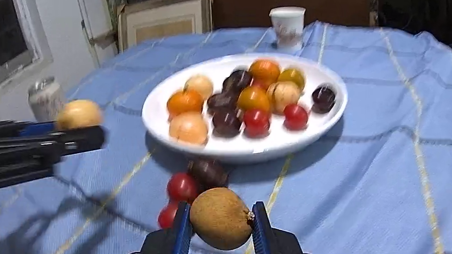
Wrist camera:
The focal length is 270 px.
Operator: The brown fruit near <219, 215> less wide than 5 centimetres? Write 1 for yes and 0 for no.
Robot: 1
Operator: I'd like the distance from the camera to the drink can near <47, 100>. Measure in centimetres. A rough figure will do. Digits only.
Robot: 36
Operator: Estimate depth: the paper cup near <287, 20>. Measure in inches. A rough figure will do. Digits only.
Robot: 20
